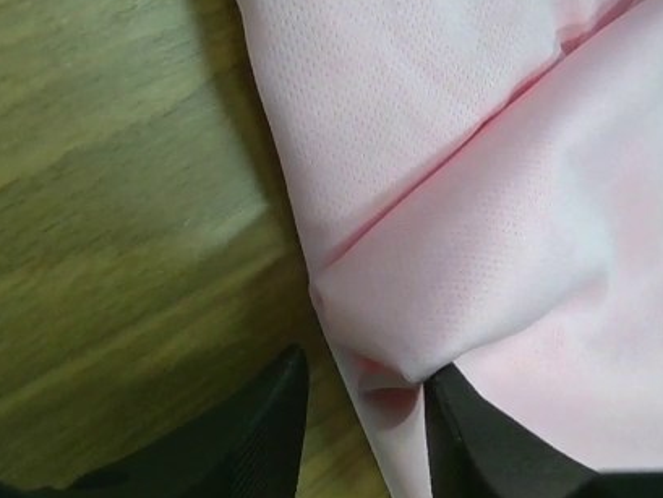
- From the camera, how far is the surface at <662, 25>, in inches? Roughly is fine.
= 7
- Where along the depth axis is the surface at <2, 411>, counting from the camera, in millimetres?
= 127
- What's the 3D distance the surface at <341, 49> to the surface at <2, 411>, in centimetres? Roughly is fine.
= 10
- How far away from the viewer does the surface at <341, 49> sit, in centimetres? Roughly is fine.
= 13
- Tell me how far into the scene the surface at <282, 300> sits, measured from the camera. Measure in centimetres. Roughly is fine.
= 15
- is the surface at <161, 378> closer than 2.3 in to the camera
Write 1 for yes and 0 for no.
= 0
